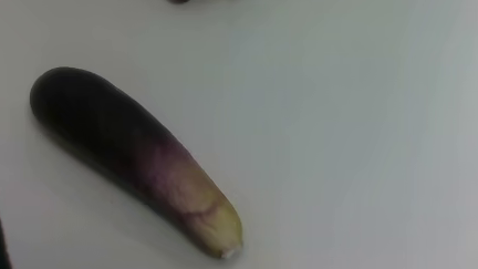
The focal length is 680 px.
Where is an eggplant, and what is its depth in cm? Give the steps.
Pixel: (92, 117)
Edges: (123, 185), (165, 128)
Size in pixels = √((165 − 123)² + (185 − 128)²) = 71 px
Physical size ≈ 3.9 cm
Depth = focal length × physical size ÷ size in pixels = 680 × 3.9 ÷ 71 = 37.4 cm
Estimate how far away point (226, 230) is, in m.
0.363
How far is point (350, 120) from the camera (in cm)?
42.2
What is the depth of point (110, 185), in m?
0.399
